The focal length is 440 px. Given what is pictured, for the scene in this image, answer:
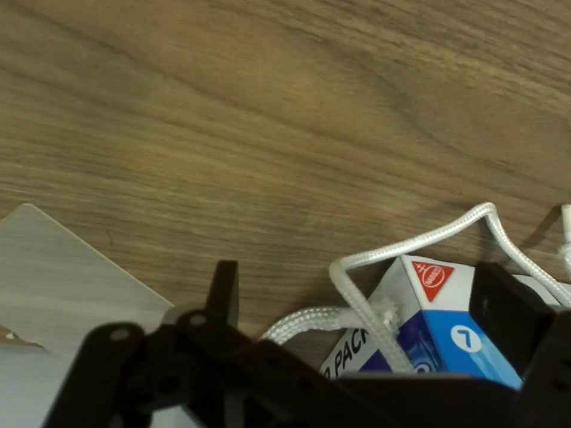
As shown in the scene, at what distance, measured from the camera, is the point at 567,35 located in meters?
0.19

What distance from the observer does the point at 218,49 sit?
17.6cm

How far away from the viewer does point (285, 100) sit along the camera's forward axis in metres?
0.19

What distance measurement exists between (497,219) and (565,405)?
0.18 meters

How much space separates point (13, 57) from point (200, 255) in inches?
5.09

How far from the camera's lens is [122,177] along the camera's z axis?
0.21m

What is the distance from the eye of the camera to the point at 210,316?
4.59 inches

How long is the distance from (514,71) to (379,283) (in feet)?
0.46

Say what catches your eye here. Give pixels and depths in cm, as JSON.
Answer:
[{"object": "box", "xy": [463, 339], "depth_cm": 21.2}]

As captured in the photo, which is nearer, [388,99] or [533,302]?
[533,302]

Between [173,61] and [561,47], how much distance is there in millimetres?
165

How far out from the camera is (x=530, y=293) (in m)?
0.13

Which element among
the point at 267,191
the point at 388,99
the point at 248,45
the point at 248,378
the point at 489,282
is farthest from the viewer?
the point at 267,191

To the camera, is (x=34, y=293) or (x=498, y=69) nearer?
(x=498, y=69)

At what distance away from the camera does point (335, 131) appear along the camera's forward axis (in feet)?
0.67

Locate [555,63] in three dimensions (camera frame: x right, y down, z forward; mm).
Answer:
(118, -66, 195)

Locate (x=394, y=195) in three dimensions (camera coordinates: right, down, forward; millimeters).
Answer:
(58, -10, 233)

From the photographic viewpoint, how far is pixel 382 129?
0.21 meters
